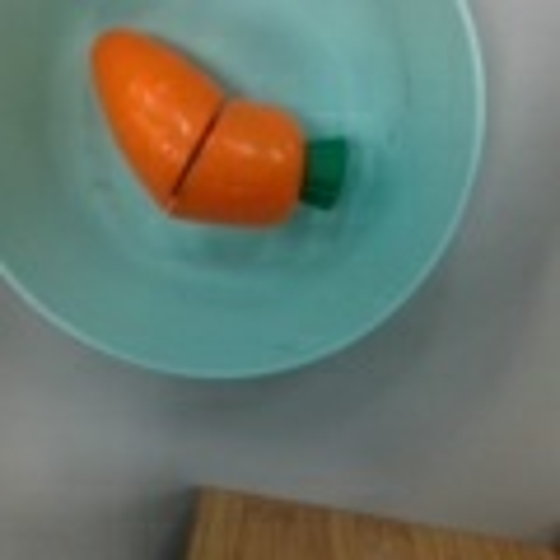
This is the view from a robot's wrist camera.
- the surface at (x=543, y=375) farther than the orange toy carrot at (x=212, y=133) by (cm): 6
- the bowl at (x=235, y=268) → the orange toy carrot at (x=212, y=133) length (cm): 5
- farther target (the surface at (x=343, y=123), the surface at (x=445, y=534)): surface at (x=445, y=534)
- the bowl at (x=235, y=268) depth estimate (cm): 22
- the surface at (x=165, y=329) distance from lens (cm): 20
